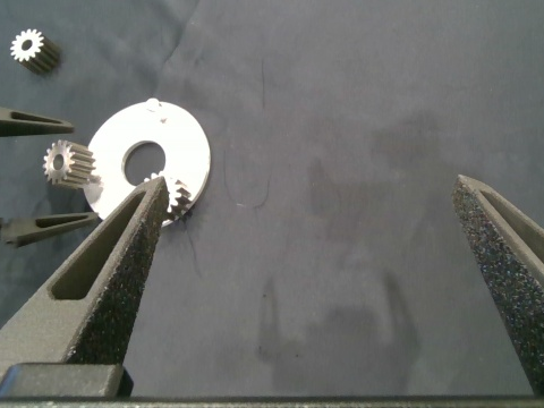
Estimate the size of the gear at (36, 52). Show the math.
Real size ≈ 5.5 cm
Opposite edges: (16, 36), (54, 67)
Size in pixels = √((54 - 16)² + (67 - 36)²) = 49 px
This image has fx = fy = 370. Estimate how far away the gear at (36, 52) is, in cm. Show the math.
Depth = focal length × real size / size in pixels = 370 × 5.5 / 49 = 41.5 cm
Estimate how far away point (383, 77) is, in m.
0.36
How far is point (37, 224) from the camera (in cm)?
32.1
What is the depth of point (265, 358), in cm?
31.9
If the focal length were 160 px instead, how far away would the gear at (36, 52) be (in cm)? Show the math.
Depth = focal length × real size / size in pixels = 160 × 5.5 / 49 = 18.0 cm
